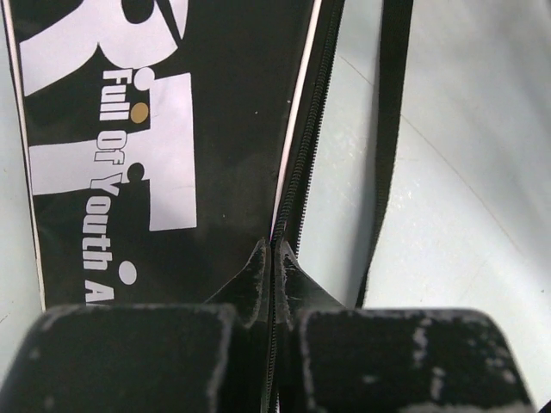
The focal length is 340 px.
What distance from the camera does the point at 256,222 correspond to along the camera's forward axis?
0.653 ft

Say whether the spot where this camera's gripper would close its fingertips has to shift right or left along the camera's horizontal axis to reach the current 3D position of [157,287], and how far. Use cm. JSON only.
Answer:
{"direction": "left", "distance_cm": 7.1}

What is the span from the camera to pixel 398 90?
21.7cm

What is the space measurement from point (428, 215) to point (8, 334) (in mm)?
283

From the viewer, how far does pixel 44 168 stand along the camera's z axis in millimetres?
208

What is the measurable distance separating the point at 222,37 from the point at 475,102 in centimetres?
17.2

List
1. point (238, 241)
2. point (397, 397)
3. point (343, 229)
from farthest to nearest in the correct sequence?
point (343, 229) > point (238, 241) > point (397, 397)

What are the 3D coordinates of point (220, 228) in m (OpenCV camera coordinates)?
(-0.034, 0.013, 0.200)

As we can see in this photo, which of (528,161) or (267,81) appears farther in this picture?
(528,161)

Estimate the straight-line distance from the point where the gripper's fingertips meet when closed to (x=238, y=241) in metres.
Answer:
0.05

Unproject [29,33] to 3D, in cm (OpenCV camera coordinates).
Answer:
(-15.6, -10.9, 20.8)

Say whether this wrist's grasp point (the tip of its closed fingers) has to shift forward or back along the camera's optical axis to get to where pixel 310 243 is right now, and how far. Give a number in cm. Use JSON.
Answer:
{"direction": "forward", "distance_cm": 6.5}

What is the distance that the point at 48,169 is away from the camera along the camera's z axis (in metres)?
0.21

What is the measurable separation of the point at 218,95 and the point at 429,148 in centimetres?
14.2

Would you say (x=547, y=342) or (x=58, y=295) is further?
(x=547, y=342)

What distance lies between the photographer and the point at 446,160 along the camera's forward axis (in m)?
0.22

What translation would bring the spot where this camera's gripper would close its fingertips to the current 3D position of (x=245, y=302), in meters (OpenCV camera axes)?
(-0.006, 0.005, -0.069)

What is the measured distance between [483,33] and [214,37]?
178mm

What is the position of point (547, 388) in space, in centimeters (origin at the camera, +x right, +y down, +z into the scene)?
(19.5, 13.1, 23.5)

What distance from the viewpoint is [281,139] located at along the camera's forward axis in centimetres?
20.2

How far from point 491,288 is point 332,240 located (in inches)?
4.68

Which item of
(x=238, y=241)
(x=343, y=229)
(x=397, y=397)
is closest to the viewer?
(x=397, y=397)

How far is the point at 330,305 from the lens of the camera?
0.262 feet

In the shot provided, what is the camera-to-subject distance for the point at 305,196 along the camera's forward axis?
0.694 feet

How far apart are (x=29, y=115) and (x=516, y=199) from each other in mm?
327

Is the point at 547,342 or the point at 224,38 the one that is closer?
the point at 224,38

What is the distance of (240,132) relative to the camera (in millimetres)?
203
